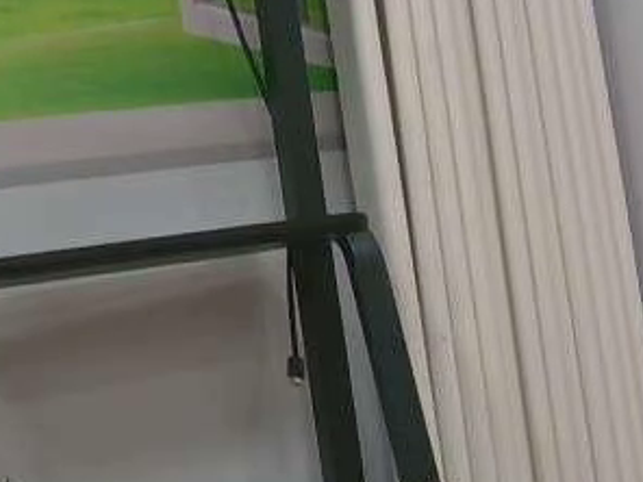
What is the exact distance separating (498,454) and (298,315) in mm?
319

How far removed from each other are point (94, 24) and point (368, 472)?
0.693 meters

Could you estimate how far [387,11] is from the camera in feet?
3.719

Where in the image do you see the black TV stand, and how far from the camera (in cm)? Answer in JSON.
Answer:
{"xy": [118, 257], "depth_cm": 79.1}

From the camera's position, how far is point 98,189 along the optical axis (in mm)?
1085

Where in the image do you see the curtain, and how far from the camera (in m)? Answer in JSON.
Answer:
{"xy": [487, 150], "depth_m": 1.182}

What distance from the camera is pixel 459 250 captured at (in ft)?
3.741

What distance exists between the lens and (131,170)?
1106mm

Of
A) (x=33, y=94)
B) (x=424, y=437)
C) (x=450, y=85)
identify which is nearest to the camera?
(x=424, y=437)

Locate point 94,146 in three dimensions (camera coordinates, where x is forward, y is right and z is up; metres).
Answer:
(1.087, -0.295, 0.124)

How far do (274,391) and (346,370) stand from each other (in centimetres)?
13.3

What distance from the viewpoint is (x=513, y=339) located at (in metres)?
1.179

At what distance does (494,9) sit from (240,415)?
25.01 inches

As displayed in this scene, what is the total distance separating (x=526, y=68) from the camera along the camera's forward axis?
120.7 cm

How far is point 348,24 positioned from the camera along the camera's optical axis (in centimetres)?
114.2

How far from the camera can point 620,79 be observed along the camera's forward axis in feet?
4.194

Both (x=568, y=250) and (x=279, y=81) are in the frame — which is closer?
(x=279, y=81)

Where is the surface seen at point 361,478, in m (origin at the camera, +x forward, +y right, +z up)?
(1.092, 0.050, -0.305)

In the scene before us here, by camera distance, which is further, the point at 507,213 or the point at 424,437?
the point at 507,213
